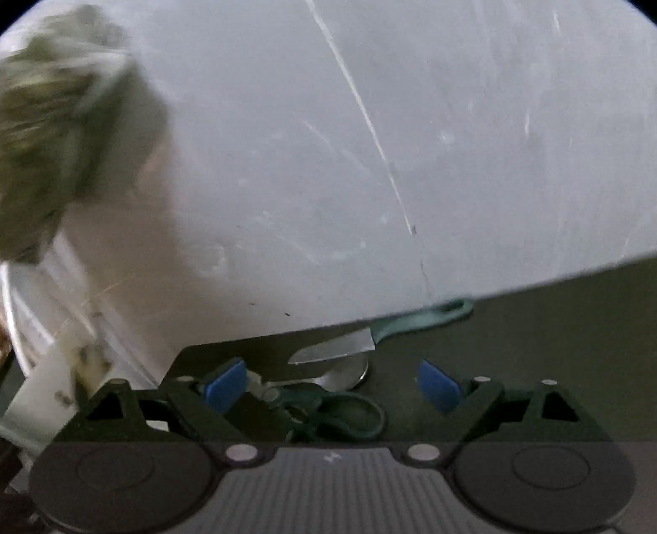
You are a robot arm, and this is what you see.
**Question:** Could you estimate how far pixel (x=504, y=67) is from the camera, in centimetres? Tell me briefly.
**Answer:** 15.6cm.

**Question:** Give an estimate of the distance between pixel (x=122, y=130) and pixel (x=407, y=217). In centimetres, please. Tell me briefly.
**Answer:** Around 28.7cm, point to point.

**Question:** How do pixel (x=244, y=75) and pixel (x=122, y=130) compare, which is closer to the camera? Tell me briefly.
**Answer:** Closer: pixel (x=244, y=75)

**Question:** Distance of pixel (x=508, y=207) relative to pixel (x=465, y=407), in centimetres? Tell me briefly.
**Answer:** Roughly 20.1cm.

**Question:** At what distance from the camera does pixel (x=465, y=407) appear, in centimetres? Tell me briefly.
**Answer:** It's about 7.1cm away.

